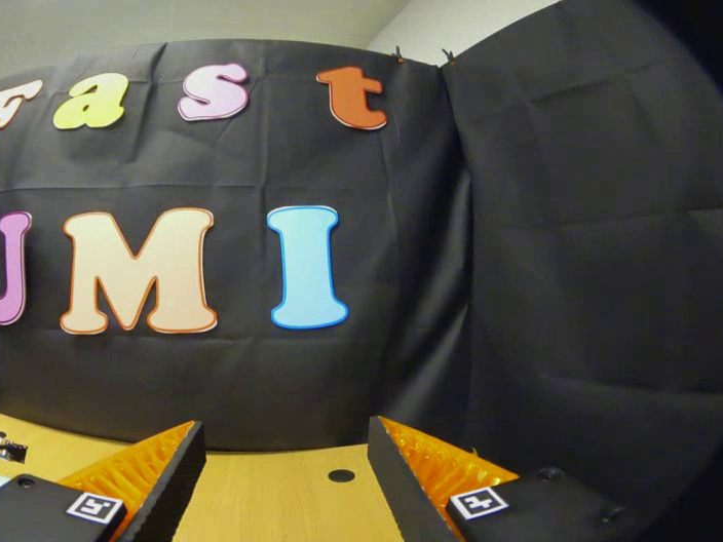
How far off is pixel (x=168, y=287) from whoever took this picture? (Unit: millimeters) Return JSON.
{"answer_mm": 638}

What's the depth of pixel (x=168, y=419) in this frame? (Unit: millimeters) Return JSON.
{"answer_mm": 593}

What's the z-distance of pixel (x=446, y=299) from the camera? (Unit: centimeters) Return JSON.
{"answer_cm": 89.4}

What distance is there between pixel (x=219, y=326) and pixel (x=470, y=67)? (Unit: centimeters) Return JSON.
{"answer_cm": 121.7}

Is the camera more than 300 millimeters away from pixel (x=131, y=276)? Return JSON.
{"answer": true}

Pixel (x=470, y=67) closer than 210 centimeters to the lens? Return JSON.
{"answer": true}

